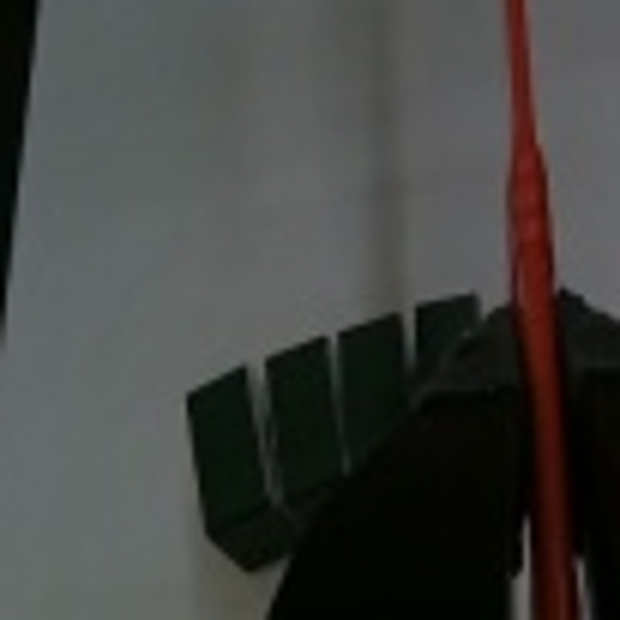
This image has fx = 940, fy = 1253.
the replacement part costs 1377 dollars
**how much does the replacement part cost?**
1377 dollars

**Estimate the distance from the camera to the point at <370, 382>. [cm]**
29.4 centimeters

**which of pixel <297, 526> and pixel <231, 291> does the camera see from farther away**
pixel <231, 291>

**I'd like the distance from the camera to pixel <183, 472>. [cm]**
34.8 centimeters

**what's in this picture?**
a dim close-up of a long thin red object by a dark gripper, with a row of dark green block-like pieces next to it and a plain pale grey surface behind.

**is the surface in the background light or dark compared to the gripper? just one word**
light

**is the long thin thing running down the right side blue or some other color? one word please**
red

